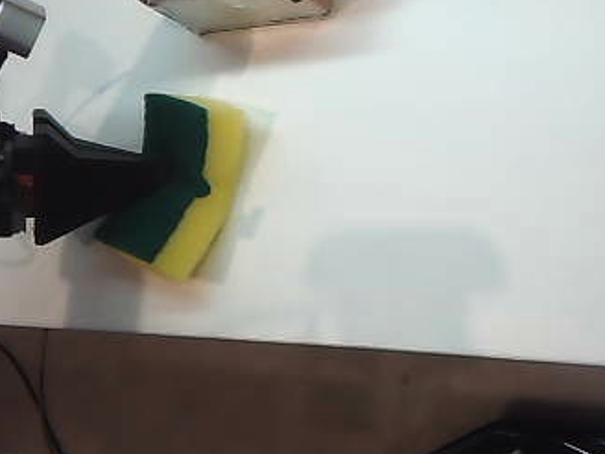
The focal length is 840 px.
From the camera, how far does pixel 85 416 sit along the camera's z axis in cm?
164.4

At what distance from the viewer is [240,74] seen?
48.5cm

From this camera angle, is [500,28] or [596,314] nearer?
[596,314]

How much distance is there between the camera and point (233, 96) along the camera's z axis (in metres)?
0.486

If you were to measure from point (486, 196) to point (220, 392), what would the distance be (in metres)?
1.139

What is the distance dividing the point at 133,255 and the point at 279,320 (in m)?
0.101

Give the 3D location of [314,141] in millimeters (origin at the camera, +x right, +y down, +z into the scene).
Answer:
(6, -46, 448)

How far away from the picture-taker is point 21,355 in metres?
1.777

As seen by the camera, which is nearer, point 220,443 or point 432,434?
point 432,434

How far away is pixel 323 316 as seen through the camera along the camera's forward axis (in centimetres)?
43.2

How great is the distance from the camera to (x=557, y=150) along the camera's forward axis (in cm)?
36.9

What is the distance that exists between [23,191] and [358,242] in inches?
6.81

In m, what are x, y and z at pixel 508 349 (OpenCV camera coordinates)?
(0.091, 0.054, 0.372)

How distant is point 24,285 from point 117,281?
0.086 meters

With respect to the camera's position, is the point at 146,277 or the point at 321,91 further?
the point at 146,277

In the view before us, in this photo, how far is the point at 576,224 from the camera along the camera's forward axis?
360mm

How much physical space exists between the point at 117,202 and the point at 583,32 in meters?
0.267

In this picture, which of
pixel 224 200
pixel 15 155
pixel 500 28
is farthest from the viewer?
pixel 224 200

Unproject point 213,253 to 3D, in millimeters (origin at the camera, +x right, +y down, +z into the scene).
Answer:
(-50, 15, 479)

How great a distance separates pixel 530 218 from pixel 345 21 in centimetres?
15.2

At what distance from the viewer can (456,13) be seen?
406 millimetres

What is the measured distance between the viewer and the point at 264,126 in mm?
469

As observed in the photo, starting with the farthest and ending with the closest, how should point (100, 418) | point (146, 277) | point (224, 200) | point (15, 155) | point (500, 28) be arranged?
point (100, 418) > point (146, 277) > point (224, 200) > point (15, 155) > point (500, 28)
